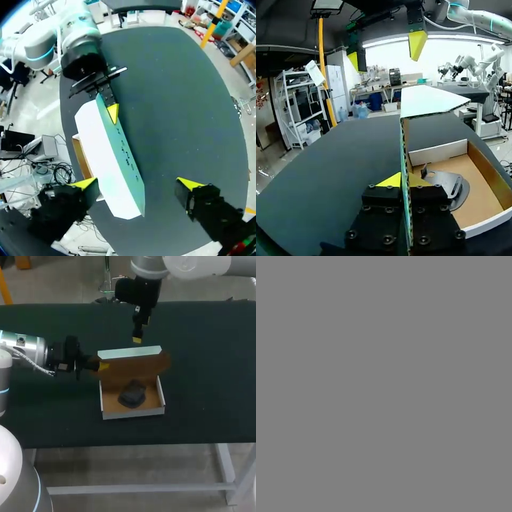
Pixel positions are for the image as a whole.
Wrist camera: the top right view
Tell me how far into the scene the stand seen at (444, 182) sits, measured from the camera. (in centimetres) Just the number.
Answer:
17.3
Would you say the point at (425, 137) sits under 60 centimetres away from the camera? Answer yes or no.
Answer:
Yes
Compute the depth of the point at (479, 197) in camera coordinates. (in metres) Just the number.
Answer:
0.136
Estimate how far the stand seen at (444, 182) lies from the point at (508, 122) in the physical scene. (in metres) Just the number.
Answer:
2.672
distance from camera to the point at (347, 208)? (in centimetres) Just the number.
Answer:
19.8
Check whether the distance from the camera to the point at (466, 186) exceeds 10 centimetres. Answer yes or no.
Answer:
Yes
